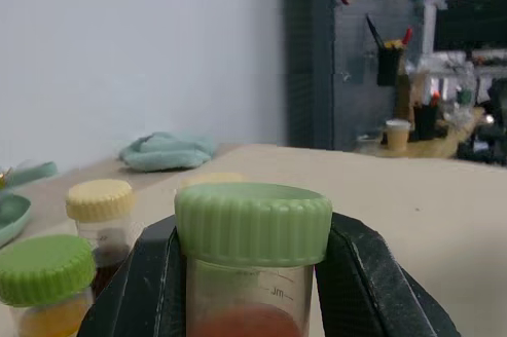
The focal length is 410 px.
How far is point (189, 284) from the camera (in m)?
0.09
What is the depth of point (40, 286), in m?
0.13
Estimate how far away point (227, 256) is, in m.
0.08
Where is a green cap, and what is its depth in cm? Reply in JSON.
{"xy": [237, 224], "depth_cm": 7.7}
